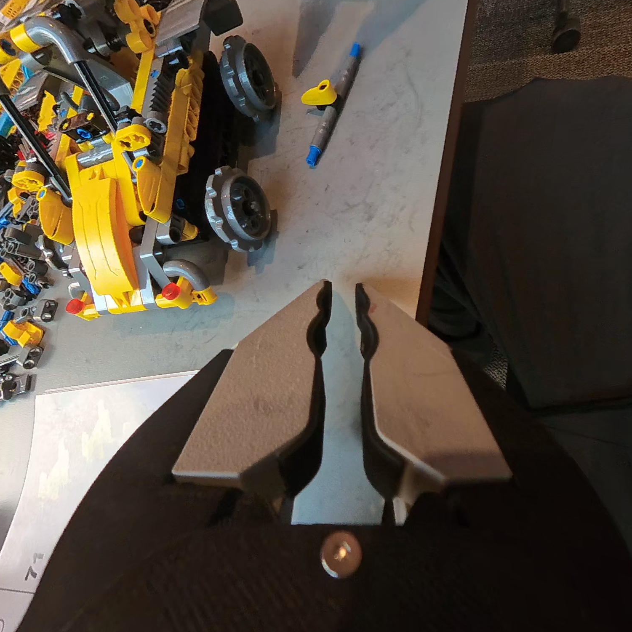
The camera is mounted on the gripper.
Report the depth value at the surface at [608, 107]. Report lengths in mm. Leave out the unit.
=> 210
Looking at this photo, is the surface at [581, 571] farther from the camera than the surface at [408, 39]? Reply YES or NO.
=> NO
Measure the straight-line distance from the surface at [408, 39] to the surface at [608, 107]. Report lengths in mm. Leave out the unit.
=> 150
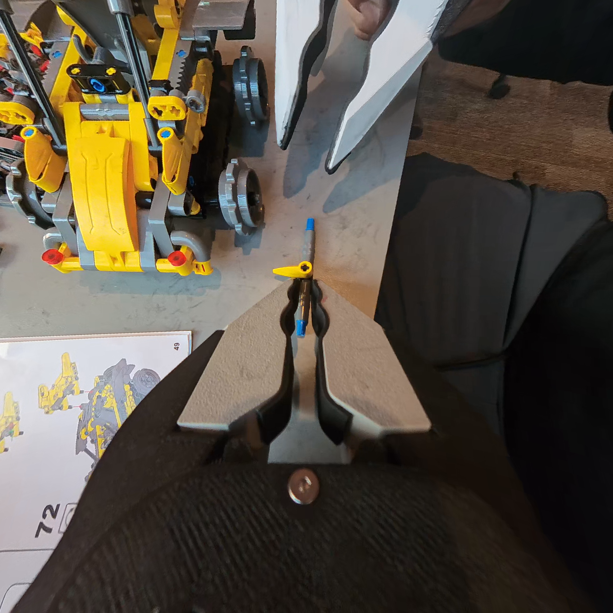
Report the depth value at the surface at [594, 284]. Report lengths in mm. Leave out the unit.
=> 186
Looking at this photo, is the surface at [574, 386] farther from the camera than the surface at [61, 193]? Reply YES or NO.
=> YES
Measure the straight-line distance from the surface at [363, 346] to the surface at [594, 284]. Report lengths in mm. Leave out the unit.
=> 215
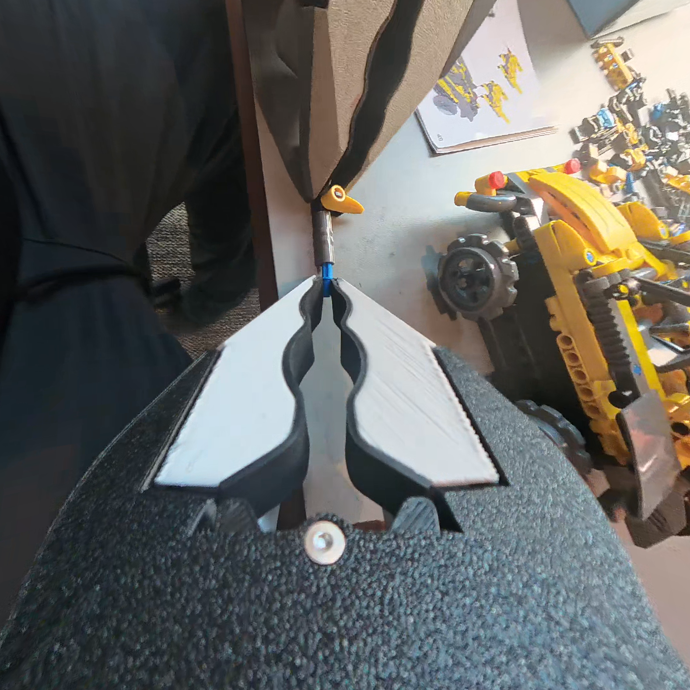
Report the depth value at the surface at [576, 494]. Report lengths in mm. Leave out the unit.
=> 67
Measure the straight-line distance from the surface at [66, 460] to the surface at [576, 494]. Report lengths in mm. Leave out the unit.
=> 218
